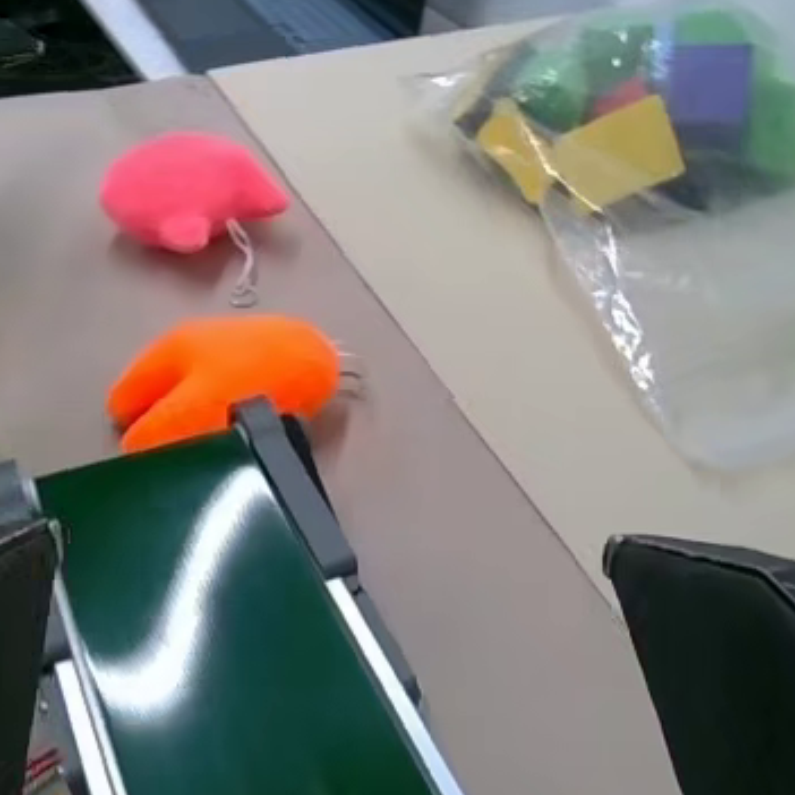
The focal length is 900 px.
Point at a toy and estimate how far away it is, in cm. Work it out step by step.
Location: (207, 365)
Opposite edges: (108, 396), (335, 352)
Apparent size = √((335 - 108)² + (396 - 352)²) = 231 px
Actual size ≈ 10.8 cm
Distance = focal length · actual size / apparent size = 900 · 10.8 / 231 = 42.1 cm
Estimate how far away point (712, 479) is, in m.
0.415
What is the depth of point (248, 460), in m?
0.337
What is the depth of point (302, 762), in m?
0.263
